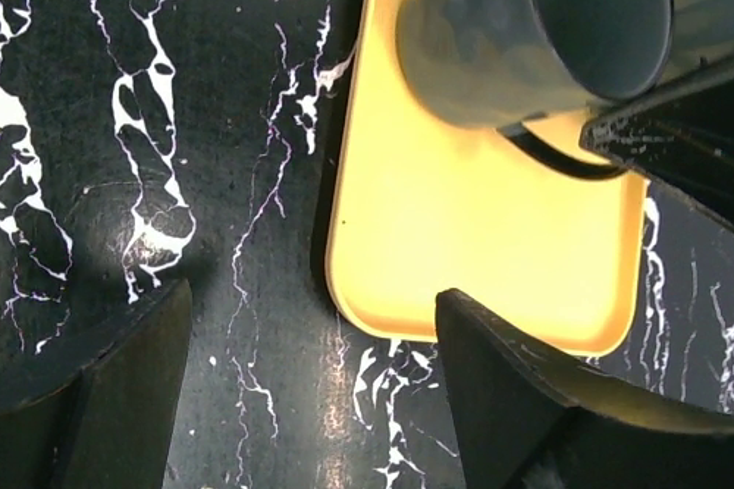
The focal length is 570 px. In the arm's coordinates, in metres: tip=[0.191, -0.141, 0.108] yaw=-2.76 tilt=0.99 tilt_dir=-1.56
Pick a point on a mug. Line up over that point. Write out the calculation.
Mug: at (535, 2)
Where the gripper would land: (199, 279)
Error right in the image ≈ 0.093 m
Error up in the image ≈ 0.103 m
Image right, in the arm's axes = (cos(yaw), sin(yaw)) = (cos(-2.76), sin(-2.76)) = (-0.928, -0.372)
Image up, in the arm's axes = (-sin(yaw), cos(yaw)) = (0.372, -0.928)
Move = error right × image right + error up × image up = 0.093 × (-0.928, -0.372) + 0.103 × (0.372, -0.928) = (-0.048, -0.130) m
New position = tip + move = (0.191, -0.141) + (-0.048, -0.130) = (0.143, -0.271) m
Distance to move = √((-0.048)² + (-0.130)²) = 0.139 m
Lined up already (within 0.02 m)? 0.139 ≥ 0.02, so no
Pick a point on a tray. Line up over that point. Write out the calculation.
Tray: at (469, 223)
Where the gripper would land: (199, 279)
Error right in the image ≈ 0.145 m
Error up in the image ≈ 0.027 m
Image right, in the arm's axes = (cos(yaw), sin(yaw)) = (cos(-2.76), sin(-2.76)) = (-0.928, -0.372)
Image up, in the arm's axes = (-sin(yaw), cos(yaw)) = (0.372, -0.928)
Move = error right × image right + error up × image up = 0.145 × (-0.928, -0.372) + 0.027 × (0.372, -0.928) = (-0.125, -0.079) m
New position = tip + move = (0.191, -0.141) + (-0.125, -0.079) = (0.066, -0.220) m
Distance to move = √((-0.125)² + (-0.079)²) = 0.148 m
Lined up already (within 0.02 m)? 0.148 ≥ 0.02, so no
